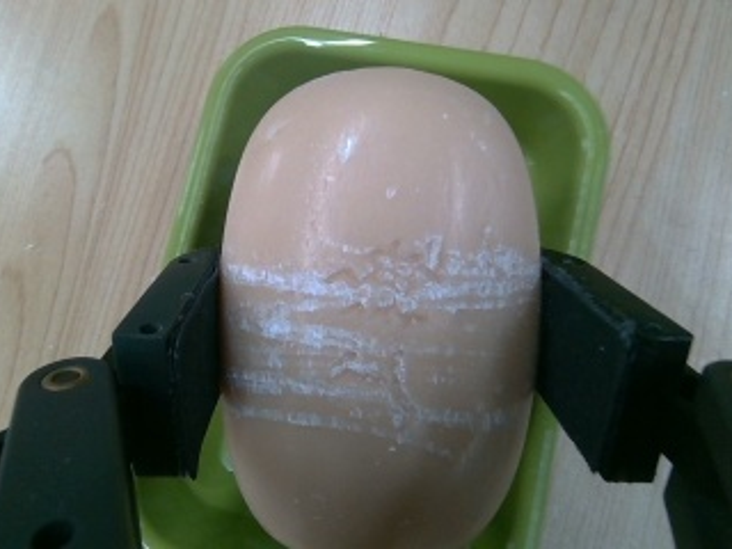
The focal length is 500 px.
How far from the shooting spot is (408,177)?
7.5 centimetres

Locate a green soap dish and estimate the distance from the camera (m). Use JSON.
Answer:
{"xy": [573, 126], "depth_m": 0.106}

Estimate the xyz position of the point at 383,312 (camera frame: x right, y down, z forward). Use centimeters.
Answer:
(0.2, 0.5, 7.3)

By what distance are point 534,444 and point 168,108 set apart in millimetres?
141

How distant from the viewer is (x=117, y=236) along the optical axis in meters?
0.151

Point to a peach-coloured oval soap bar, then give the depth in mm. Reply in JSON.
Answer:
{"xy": [380, 309], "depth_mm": 73}

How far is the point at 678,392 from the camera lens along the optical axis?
2.81 inches

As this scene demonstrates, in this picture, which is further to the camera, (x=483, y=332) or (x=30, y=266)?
(x=30, y=266)

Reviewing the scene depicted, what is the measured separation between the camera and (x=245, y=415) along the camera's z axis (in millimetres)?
78

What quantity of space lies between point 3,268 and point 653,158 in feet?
0.657

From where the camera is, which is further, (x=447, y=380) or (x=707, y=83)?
(x=707, y=83)

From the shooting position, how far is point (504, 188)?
0.262 ft

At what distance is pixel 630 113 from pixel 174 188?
0.136 meters

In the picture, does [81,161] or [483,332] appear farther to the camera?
[81,161]

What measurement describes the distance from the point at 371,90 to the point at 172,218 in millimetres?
93

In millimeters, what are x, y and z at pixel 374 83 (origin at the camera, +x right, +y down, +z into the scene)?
(1, -32, 83)

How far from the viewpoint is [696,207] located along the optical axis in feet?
0.470

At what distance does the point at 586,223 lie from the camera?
105mm

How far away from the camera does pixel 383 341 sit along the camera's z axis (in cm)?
7.3
